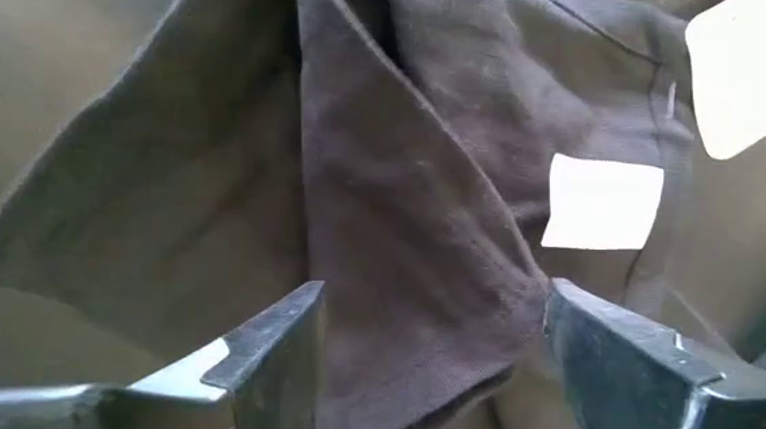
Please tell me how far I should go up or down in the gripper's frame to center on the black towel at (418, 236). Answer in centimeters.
up by 1.0 centimeters

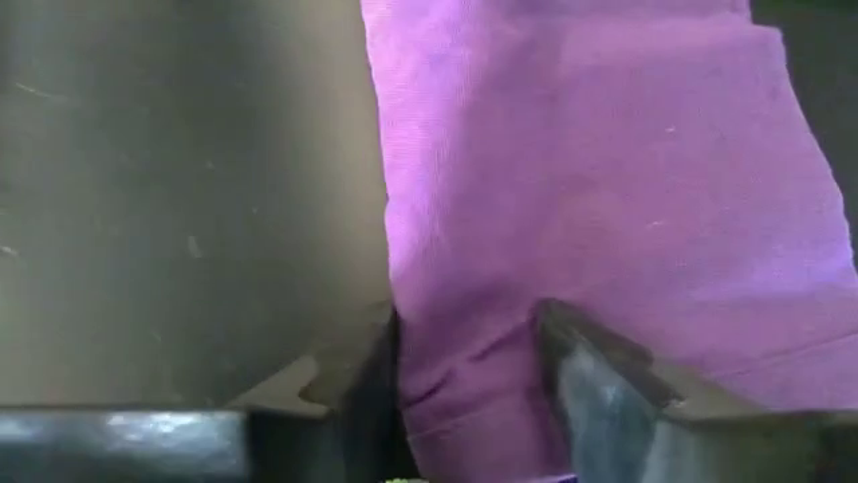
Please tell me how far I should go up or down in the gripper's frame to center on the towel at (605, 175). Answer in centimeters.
up by 3.6 centimeters

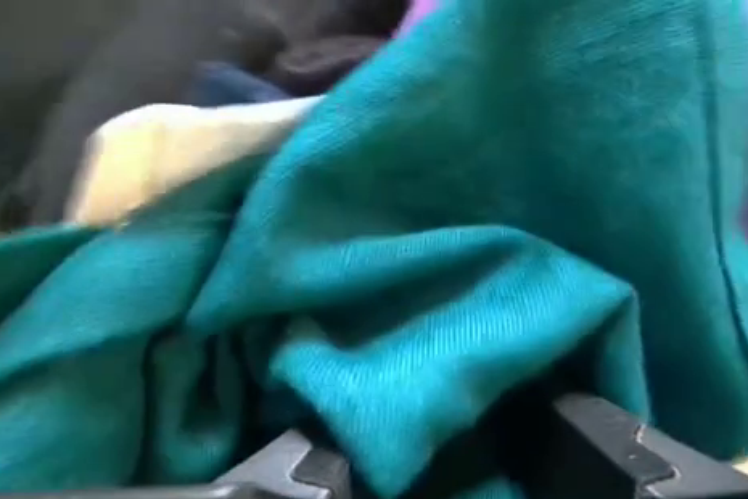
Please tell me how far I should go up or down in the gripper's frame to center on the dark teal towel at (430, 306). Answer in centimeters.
up by 2.0 centimeters

